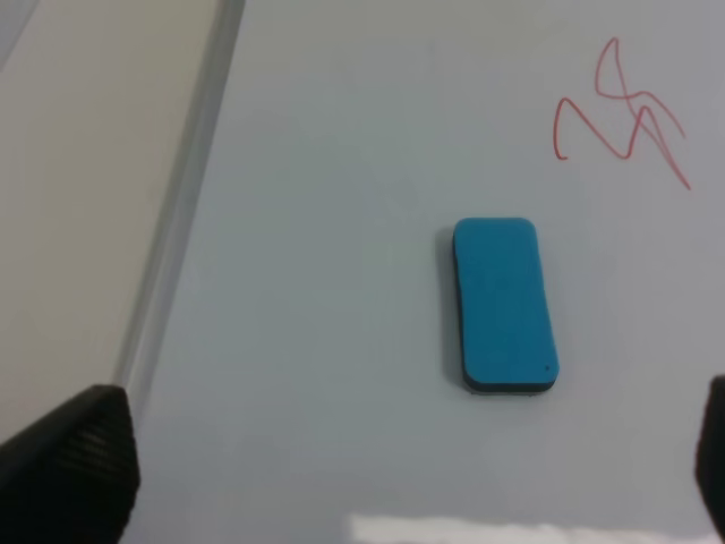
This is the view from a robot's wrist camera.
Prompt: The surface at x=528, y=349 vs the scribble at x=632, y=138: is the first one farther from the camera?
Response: no

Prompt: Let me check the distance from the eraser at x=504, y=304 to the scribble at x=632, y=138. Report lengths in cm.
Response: 17.5 cm

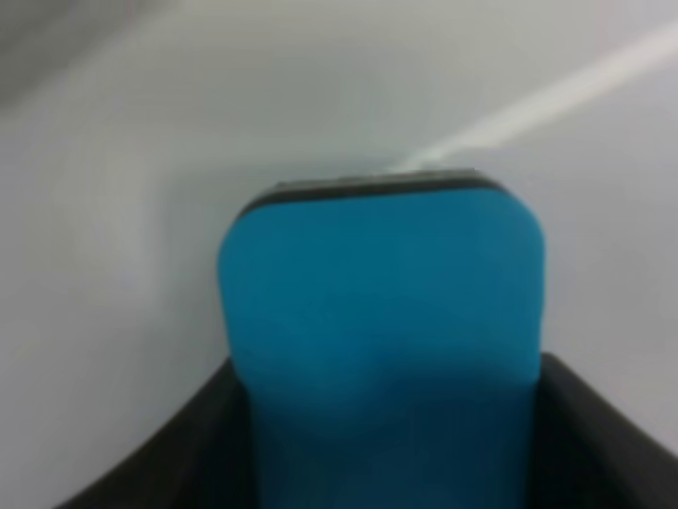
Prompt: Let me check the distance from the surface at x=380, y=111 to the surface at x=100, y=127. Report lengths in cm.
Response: 5.7 cm

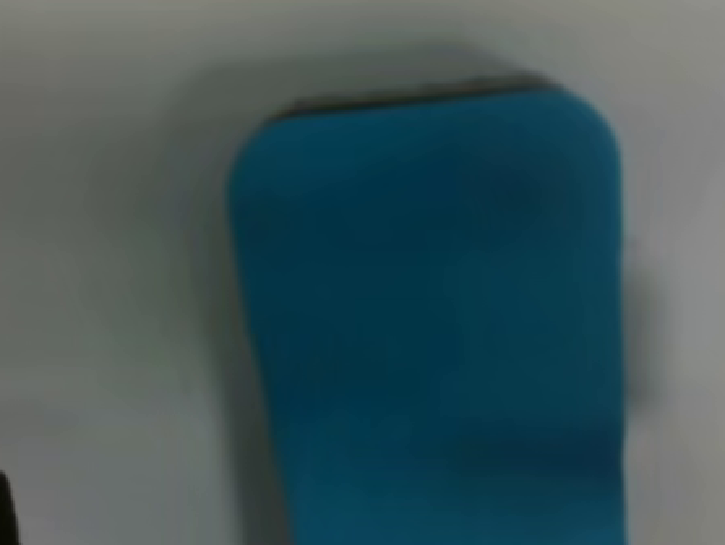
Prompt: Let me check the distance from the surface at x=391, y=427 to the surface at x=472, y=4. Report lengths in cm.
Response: 5.7 cm

